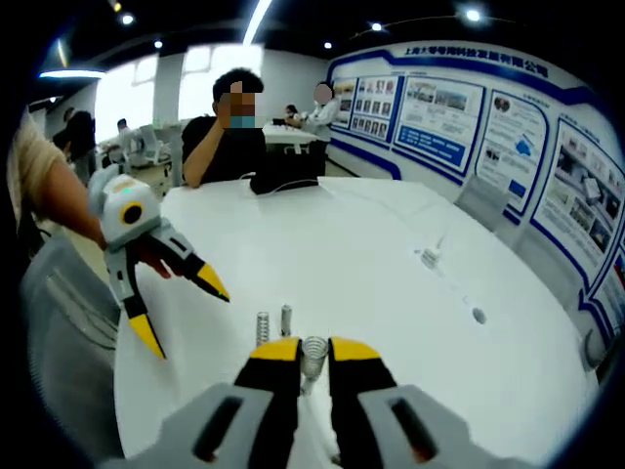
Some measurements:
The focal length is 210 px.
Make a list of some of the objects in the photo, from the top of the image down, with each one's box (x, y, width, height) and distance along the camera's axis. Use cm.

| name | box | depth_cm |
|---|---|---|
| blue white poster | [350, 76, 48, 65] | 263.6 |
| blue white poster | [395, 77, 88, 97] | 174.8 |
| blue white poster | [333, 78, 23, 50] | 326.9 |
| black bag | [250, 153, 68, 41] | 56.4 |
| gray chair | [454, 176, 55, 57] | 132.8 |

